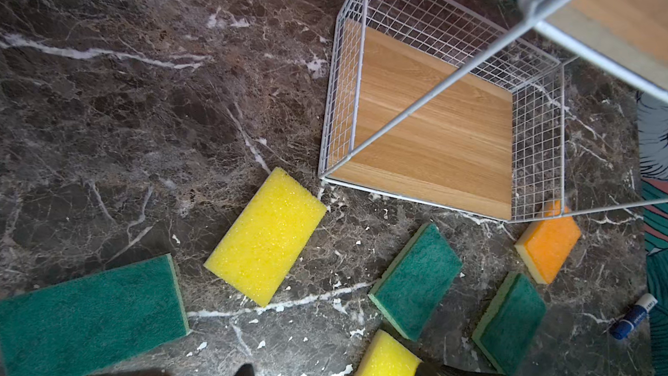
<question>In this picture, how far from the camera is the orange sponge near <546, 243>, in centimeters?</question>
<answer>43.4</answer>
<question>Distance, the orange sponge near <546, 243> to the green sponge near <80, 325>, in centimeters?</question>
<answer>56.3</answer>
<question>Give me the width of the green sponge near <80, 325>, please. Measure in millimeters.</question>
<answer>68</answer>
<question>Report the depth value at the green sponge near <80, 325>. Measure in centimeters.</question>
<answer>22.4</answer>
